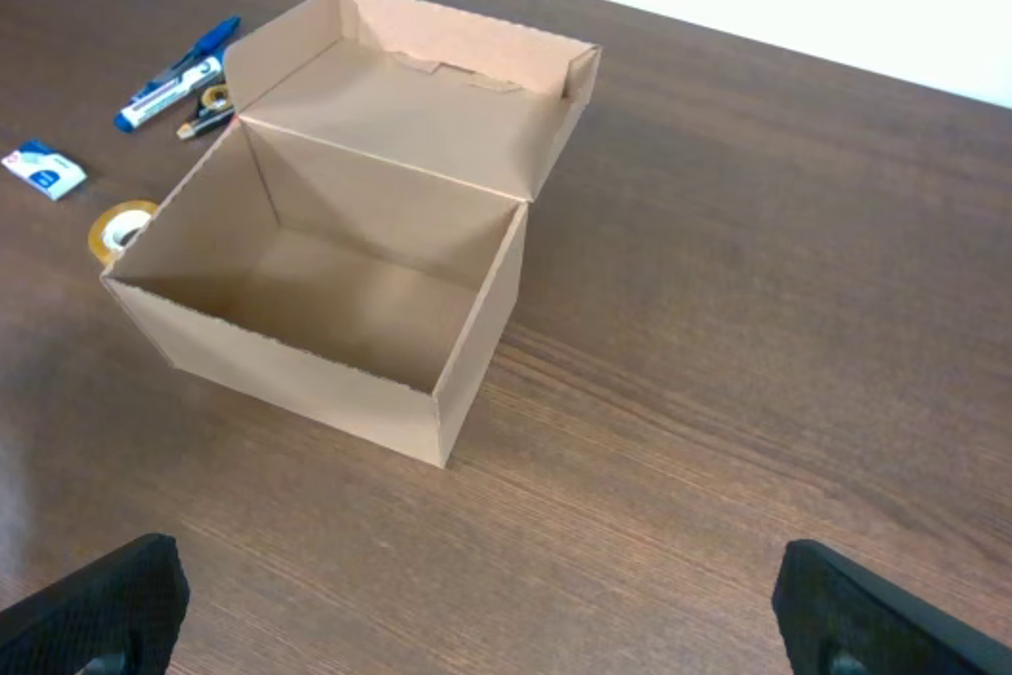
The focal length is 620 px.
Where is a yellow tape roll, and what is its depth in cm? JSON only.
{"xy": [125, 215], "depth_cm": 45.1}
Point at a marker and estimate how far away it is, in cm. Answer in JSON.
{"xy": [205, 71], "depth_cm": 53.4}
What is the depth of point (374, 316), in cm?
43.1
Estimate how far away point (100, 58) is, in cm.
56.1
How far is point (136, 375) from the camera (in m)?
0.41
